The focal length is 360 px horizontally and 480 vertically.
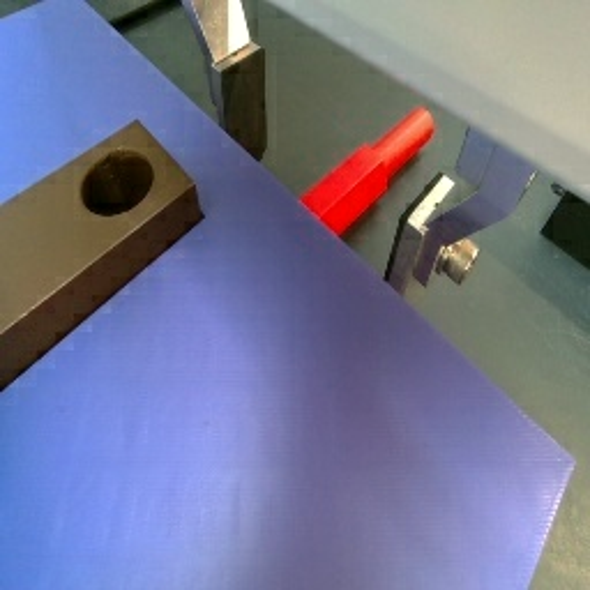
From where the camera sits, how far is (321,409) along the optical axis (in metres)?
0.080

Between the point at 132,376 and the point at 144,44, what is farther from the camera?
the point at 144,44

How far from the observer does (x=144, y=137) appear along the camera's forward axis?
0.105 meters

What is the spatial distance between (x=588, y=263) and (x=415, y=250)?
11.7cm

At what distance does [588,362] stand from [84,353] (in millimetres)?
184

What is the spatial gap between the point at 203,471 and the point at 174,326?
0.093 feet

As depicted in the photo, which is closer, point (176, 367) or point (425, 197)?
point (176, 367)

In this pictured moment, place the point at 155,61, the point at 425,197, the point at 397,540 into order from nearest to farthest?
the point at 397,540, the point at 425,197, the point at 155,61

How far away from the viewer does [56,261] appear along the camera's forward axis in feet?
0.277

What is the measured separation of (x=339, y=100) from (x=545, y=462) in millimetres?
191

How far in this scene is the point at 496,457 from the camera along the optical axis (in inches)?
2.99

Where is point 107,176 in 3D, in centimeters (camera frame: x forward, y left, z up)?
(10.3, 5.2, 2.6)

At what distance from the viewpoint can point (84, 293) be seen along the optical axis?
3.39 inches

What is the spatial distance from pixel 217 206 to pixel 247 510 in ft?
0.211

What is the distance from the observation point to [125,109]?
127 mm

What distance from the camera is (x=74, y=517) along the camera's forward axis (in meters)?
0.070

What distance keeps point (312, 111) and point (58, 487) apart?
195 millimetres

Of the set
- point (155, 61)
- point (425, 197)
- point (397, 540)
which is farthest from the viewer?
point (155, 61)

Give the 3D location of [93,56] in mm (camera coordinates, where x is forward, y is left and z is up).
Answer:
(142, 77, 72)

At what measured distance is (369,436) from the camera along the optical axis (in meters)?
0.078

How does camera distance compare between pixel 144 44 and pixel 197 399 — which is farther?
pixel 144 44

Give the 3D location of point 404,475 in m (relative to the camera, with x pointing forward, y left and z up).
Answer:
(0.074, -0.024, -0.028)

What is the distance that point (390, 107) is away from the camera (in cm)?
22.3
